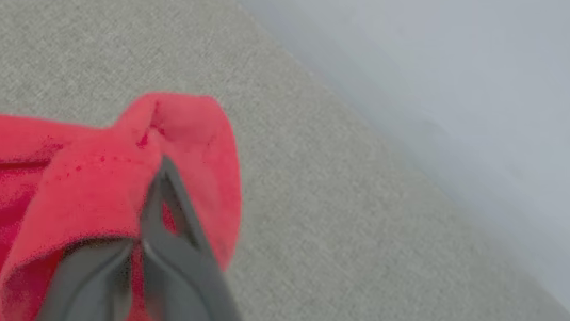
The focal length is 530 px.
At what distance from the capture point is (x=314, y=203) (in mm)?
336

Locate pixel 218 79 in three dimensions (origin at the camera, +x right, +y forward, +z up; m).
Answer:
(-0.041, 0.332, 0.051)

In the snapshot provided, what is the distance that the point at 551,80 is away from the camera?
1.506 feet

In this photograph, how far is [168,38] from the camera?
0.322 m

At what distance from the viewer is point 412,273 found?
1.178 ft

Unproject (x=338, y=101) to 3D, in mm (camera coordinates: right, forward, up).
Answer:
(35, 390, 41)

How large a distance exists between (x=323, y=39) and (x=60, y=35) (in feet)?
0.979

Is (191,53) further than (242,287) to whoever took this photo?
Yes

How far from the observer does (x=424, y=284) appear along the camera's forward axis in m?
0.361

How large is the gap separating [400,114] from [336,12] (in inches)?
4.67

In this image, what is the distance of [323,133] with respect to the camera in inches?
14.30

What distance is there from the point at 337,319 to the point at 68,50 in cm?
21.5

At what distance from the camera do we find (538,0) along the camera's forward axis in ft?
1.382

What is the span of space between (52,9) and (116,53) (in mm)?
47

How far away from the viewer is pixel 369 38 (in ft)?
1.656

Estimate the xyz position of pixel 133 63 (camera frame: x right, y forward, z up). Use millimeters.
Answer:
(-88, 299, 58)

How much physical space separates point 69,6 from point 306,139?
6.74 inches

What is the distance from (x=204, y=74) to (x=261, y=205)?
0.089 m

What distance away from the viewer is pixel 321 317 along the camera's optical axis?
1.013 ft
